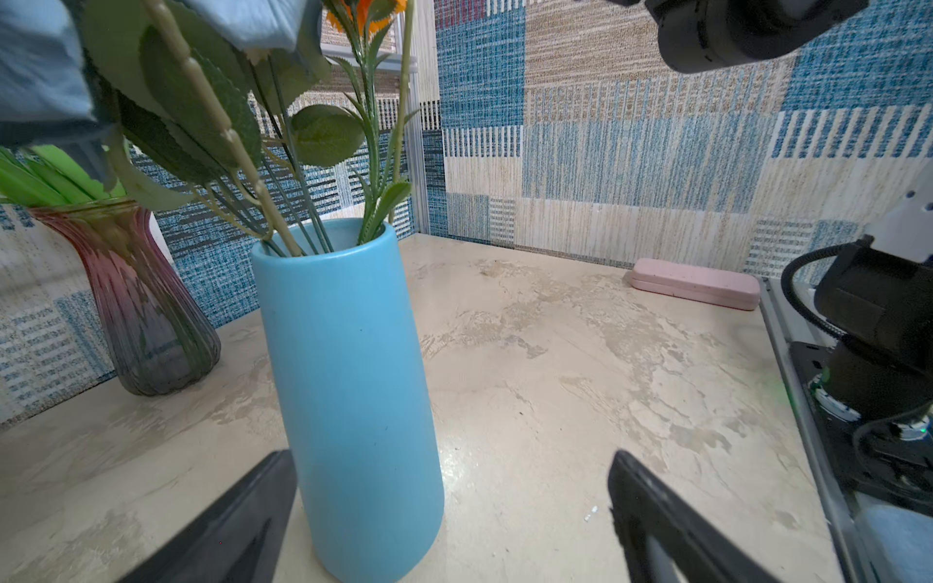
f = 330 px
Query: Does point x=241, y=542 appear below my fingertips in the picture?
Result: Yes.
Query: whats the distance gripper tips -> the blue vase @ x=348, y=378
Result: My estimate: 8.3 cm.
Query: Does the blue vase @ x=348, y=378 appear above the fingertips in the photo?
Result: Yes.
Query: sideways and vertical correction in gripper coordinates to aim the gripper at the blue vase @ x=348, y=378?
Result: Move the gripper 4.8 cm left and 2.4 cm down.
